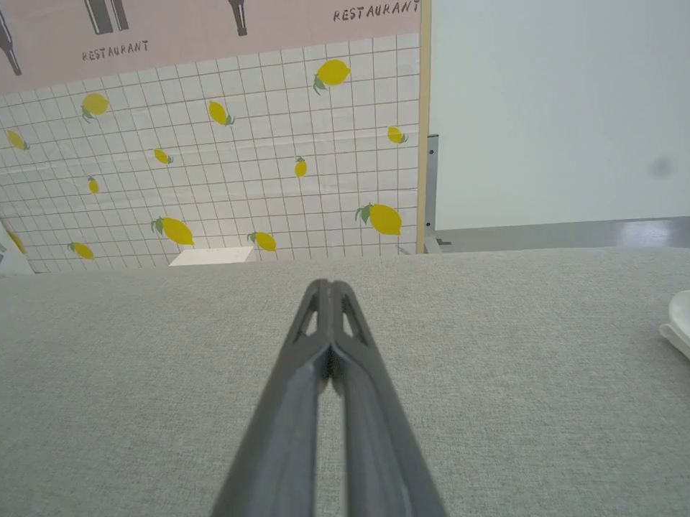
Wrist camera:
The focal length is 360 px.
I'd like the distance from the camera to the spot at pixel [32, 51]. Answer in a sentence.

From the viewpoint of this photo, the spot at pixel [32, 51] is 0.756 m away.

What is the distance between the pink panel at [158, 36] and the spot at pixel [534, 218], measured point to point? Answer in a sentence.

The straight-line distance between the pink panel at [158, 36] and the spot at pixel [534, 218] is 1.114 m.

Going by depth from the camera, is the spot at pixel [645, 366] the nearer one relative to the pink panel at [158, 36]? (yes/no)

Yes

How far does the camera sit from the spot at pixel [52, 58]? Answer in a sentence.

From where the picture was taken, the spot at pixel [52, 58] is about 0.765 m away.

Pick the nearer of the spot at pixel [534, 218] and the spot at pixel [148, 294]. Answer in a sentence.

Depth-wise, of the spot at pixel [534, 218] and the spot at pixel [148, 294], the nearer is the spot at pixel [148, 294].

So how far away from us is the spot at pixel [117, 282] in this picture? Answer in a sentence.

The camera sees the spot at pixel [117, 282] at a depth of 0.424 m.

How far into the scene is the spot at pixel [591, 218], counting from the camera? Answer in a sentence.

The estimated depth of the spot at pixel [591, 218] from the camera is 1.094 m.

